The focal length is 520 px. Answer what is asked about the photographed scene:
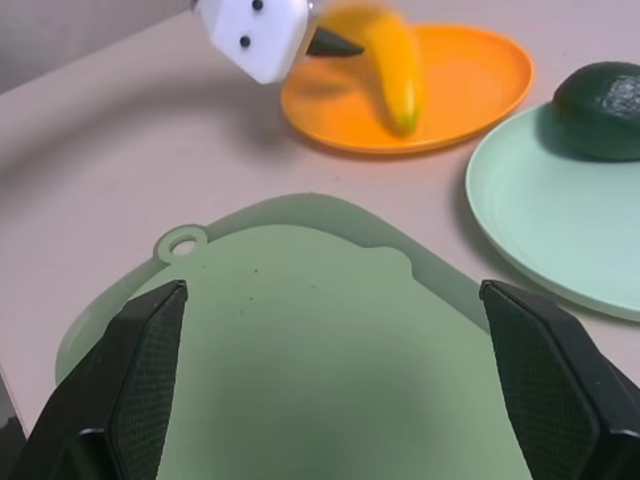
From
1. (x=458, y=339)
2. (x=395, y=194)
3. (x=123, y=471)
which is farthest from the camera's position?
(x=395, y=194)

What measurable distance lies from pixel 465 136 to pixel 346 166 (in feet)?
0.271

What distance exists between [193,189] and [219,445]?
0.668ft

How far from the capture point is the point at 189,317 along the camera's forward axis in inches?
11.25

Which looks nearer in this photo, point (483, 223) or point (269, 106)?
point (483, 223)

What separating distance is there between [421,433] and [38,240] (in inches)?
11.55

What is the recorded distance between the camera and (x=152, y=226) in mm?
352

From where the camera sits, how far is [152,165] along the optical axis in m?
0.411

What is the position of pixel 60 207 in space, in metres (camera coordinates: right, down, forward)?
(-0.199, -0.025, 0.387)

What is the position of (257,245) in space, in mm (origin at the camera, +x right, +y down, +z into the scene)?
(-38, 4, 320)

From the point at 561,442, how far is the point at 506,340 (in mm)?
29

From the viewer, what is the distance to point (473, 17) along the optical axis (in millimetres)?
518

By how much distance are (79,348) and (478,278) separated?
0.726 ft

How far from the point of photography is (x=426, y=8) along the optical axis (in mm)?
550

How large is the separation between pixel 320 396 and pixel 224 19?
221mm

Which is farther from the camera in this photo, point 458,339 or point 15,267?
point 15,267

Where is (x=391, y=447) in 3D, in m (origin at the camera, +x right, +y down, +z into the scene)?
(0.030, 0.088, 0.217)

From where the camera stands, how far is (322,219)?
0.333m

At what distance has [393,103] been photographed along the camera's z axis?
38.9 centimetres

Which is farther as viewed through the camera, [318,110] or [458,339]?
[318,110]

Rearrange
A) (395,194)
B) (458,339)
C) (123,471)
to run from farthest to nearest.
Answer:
(395,194) → (458,339) → (123,471)

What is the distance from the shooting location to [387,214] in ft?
1.075

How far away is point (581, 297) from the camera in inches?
9.98
